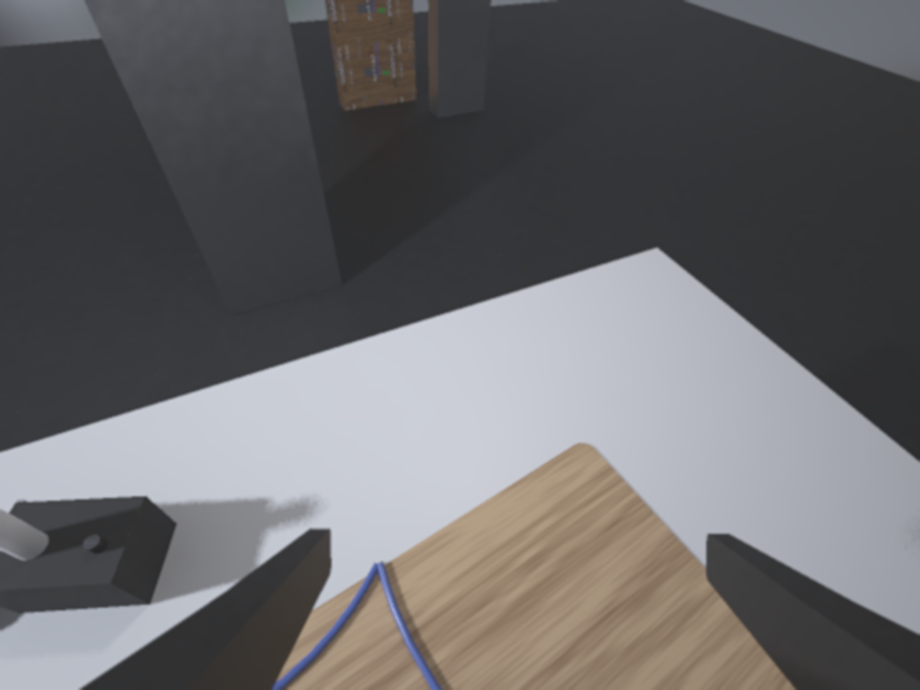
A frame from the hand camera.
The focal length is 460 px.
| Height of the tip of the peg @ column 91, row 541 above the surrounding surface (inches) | 0.4 |
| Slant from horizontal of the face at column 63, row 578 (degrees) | 2 |
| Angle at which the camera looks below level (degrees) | 48 |
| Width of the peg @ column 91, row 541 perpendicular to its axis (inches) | 0.3 |
